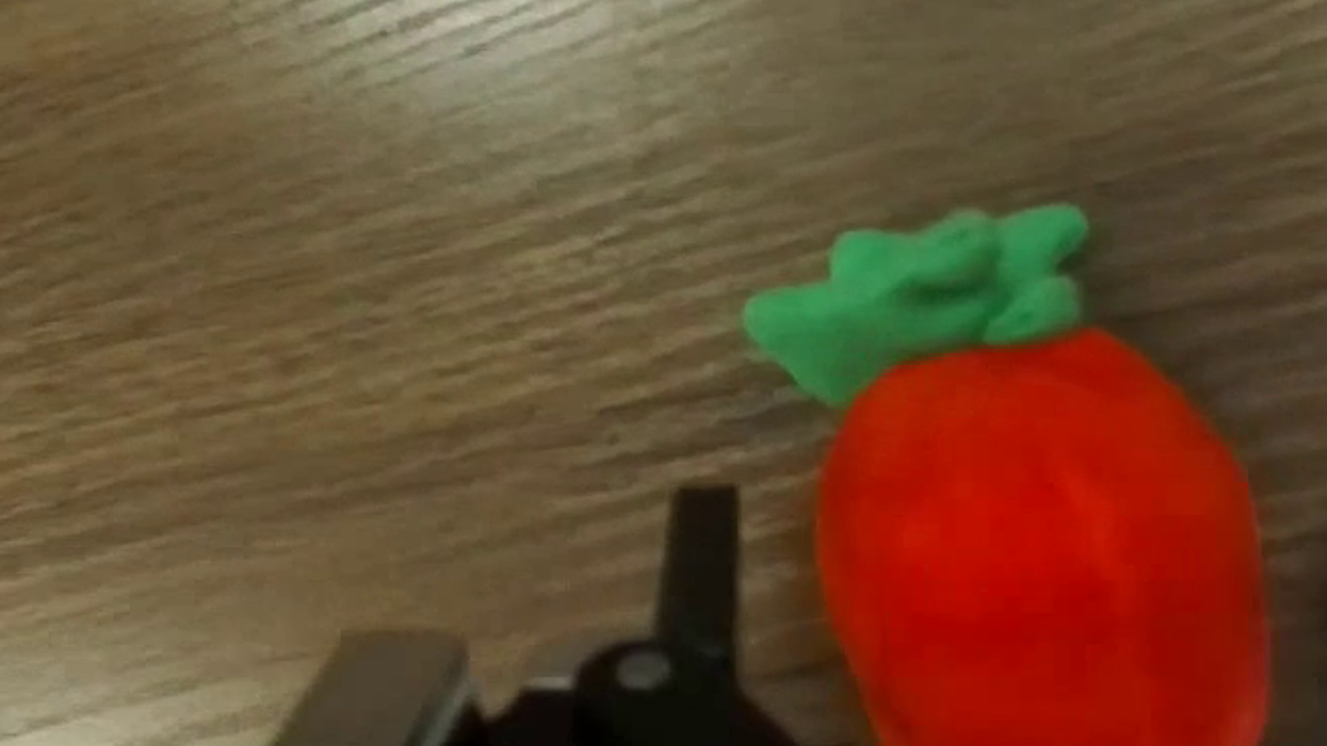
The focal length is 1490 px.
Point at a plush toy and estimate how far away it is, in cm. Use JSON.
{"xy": [1032, 536], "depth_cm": 14.9}
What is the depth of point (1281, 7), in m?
0.174
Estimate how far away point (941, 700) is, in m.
0.152
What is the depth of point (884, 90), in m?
0.184
